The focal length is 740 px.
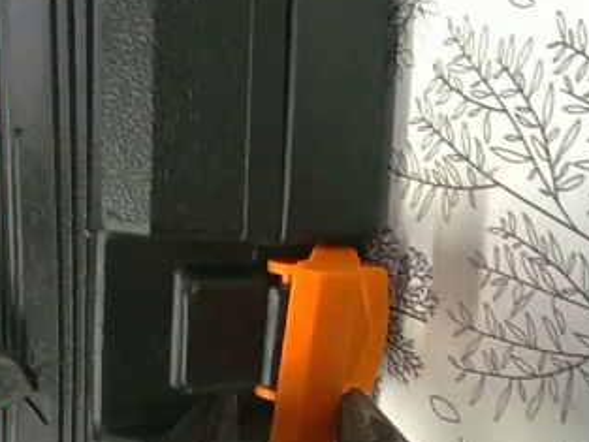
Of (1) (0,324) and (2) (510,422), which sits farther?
(1) (0,324)

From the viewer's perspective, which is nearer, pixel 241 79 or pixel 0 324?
pixel 241 79

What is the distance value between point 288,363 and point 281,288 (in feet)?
0.050

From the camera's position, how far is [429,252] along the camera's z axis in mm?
164

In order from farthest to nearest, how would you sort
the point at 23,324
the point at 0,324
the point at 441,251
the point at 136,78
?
the point at 0,324, the point at 23,324, the point at 441,251, the point at 136,78

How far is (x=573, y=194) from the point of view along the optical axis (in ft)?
0.437

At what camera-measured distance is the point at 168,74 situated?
5.18 inches

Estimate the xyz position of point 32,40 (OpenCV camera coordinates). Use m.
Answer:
(-0.064, -0.044, 0.185)

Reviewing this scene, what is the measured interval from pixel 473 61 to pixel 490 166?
2.2cm

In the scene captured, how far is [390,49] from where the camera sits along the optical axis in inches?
6.92

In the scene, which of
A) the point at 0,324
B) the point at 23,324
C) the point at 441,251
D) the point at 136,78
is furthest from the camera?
the point at 0,324

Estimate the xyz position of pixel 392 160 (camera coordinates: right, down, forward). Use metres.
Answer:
(0.023, -0.014, 0.175)

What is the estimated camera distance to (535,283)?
13.9cm

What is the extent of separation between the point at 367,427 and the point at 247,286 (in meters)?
0.044

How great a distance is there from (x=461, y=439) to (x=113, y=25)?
108 millimetres

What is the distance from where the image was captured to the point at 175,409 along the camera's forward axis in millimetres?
147

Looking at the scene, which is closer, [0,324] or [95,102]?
[95,102]

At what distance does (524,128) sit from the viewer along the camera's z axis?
143 millimetres

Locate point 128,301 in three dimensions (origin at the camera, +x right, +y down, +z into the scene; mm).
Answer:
(-32, 16, 142)

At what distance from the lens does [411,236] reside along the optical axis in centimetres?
16.8

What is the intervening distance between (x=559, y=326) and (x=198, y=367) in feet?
0.227

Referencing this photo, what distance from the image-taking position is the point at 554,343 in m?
0.135

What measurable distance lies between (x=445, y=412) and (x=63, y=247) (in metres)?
0.094
